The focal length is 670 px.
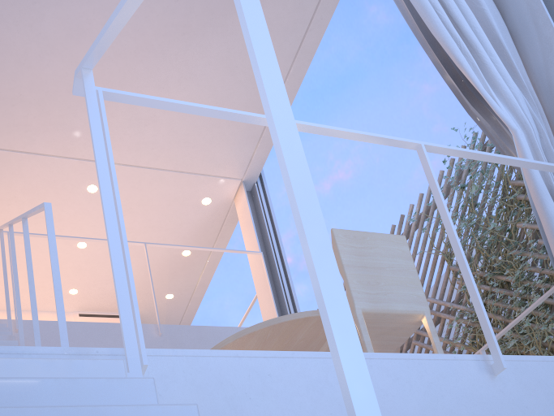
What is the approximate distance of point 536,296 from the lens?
403 centimetres

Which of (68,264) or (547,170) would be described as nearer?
(547,170)

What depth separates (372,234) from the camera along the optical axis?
1.58 m

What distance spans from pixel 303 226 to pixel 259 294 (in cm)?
344

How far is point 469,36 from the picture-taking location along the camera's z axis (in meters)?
2.21

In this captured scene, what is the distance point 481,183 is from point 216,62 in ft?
6.47

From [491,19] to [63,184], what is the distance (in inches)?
95.7

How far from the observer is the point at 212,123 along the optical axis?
12.7ft

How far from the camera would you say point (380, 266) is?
152 cm

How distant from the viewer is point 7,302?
296 centimetres

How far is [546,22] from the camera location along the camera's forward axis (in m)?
2.24

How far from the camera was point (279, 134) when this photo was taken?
49 cm

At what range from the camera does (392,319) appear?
147 centimetres

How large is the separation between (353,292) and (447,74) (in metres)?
1.39

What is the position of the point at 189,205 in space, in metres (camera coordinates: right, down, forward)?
(-0.52, -0.01, 4.26)

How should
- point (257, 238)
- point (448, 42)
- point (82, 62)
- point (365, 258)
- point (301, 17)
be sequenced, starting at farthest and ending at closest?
1. point (257, 238)
2. point (301, 17)
3. point (448, 42)
4. point (365, 258)
5. point (82, 62)

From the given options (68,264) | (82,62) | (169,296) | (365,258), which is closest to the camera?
(82,62)

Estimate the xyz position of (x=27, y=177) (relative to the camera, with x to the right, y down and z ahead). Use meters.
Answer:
(-1.33, -0.15, 3.83)

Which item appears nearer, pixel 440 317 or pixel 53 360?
pixel 53 360

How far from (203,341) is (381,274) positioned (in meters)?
1.97

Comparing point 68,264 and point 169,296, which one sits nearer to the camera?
point 68,264

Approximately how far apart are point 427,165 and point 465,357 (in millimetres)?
440

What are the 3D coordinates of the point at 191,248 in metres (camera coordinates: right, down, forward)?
(-0.45, 0.20, 3.68)
